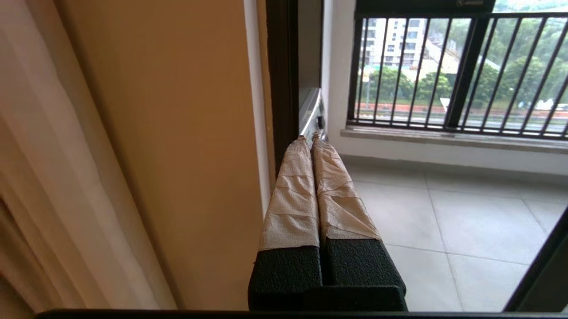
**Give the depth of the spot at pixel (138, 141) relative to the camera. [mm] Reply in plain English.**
Looking through the camera, the spot at pixel (138, 141) is about 372 mm away.

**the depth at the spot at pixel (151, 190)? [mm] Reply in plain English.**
The distance between the lens and the spot at pixel (151, 190) is 407 mm.

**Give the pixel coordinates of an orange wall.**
(168, 132)

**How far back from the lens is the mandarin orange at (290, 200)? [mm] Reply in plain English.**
I can't tell, because I don't see any mandarin orange.

